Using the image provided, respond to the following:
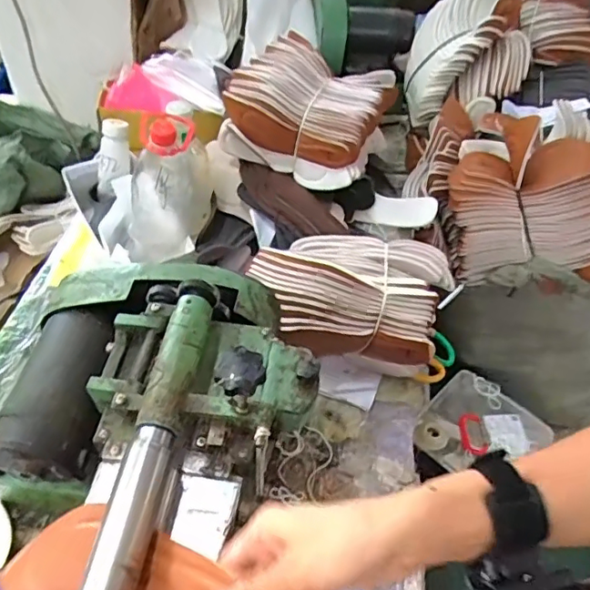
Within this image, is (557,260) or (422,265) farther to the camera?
(557,260)

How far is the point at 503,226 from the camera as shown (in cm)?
92.6

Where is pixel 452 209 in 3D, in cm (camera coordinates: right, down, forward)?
(27.3, -14.8, 96.1)

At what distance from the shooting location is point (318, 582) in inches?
12.02

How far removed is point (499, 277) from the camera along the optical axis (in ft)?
3.21

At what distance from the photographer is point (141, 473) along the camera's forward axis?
1.333ft

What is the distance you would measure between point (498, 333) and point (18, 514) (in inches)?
36.62

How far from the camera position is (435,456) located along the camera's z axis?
109.8cm

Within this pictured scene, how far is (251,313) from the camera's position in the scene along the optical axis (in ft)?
1.87

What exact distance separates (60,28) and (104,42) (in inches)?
3.34

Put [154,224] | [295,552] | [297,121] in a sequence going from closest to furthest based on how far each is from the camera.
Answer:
[295,552]
[154,224]
[297,121]

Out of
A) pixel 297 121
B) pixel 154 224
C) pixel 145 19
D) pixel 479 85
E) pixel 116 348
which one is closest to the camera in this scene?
pixel 116 348

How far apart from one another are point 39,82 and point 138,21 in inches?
10.25

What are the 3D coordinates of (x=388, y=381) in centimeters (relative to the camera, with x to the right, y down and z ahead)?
(13.1, 12.2, 77.8)

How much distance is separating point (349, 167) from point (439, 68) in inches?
10.59

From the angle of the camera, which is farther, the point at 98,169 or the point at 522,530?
the point at 98,169

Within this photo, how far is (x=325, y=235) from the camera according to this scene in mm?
867

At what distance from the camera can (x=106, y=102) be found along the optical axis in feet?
3.37

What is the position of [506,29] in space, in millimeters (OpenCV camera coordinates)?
(376, -472, 984)

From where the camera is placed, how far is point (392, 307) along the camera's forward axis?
698mm

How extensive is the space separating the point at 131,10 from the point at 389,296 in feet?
2.73

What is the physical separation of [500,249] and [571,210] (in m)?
0.13
